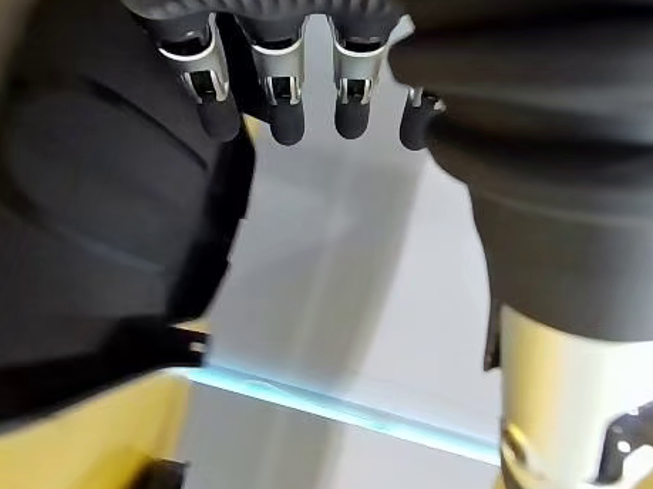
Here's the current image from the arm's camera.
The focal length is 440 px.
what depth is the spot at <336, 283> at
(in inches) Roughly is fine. 28 inches
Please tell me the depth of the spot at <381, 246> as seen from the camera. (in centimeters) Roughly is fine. 71 centimeters
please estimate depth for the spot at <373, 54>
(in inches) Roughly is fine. 6 inches
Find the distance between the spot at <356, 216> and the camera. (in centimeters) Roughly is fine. 70 centimeters
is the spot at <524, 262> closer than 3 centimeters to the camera No
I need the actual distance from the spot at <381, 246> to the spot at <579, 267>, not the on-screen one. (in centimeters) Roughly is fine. 65 centimeters
